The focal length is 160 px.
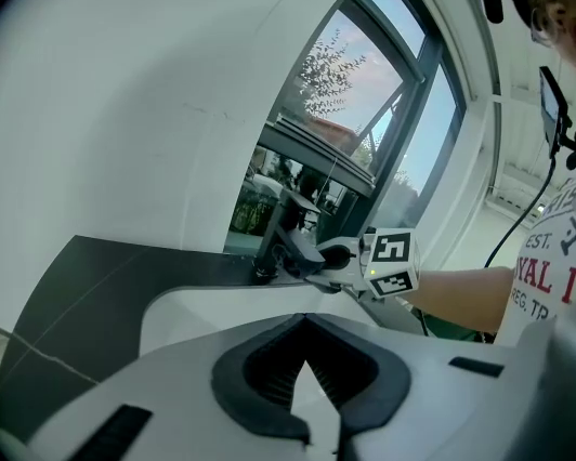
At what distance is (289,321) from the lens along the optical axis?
0.305ft

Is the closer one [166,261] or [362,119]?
[166,261]

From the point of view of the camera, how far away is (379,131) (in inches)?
30.92

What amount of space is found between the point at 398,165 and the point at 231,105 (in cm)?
99.3

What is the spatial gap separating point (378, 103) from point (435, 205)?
116.6 cm

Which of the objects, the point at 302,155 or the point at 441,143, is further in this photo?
the point at 441,143

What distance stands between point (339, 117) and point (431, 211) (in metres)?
1.339

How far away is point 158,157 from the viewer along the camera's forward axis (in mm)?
247

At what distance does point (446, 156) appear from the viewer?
1125 millimetres

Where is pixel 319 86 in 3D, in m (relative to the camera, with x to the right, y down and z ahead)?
(0.125, -0.628, 0.568)

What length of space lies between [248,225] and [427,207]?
1666 millimetres

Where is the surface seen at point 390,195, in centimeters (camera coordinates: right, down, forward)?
(80.9, -28.7, 114.8)

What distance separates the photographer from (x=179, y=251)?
321 mm

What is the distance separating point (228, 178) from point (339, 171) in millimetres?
607

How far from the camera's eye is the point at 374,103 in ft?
2.255

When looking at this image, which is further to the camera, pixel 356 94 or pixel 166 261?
pixel 356 94

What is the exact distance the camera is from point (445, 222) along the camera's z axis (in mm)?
1169

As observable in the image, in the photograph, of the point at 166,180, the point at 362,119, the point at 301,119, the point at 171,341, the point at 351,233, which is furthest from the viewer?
the point at 351,233

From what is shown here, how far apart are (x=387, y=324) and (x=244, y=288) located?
15.22 inches

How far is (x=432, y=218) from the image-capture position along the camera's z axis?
4.088 ft

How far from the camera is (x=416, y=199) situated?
134.8 cm

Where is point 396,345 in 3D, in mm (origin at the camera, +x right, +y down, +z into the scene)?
(48, 52, 55)

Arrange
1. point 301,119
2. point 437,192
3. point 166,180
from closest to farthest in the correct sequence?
point 166,180, point 301,119, point 437,192
